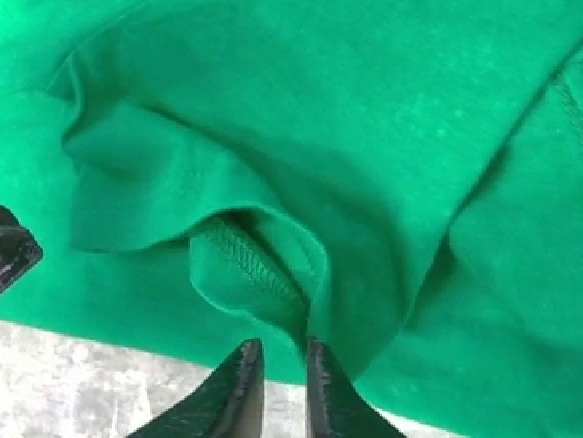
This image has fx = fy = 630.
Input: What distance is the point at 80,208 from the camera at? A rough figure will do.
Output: Close to 24 cm.
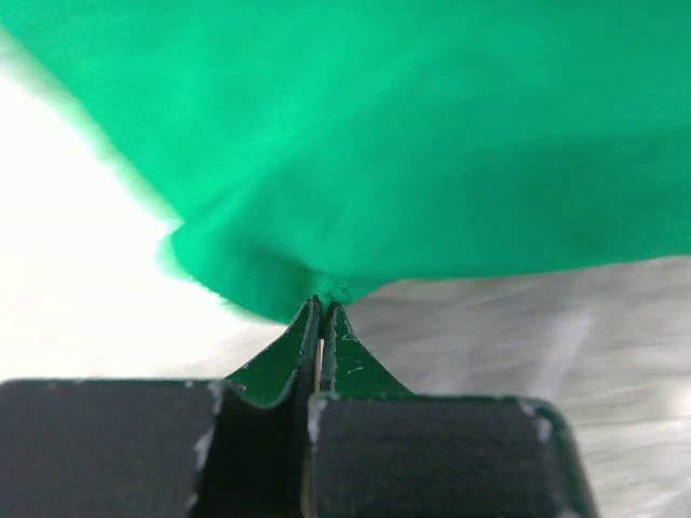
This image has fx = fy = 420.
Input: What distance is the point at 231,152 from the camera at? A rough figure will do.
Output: Close to 15 cm.
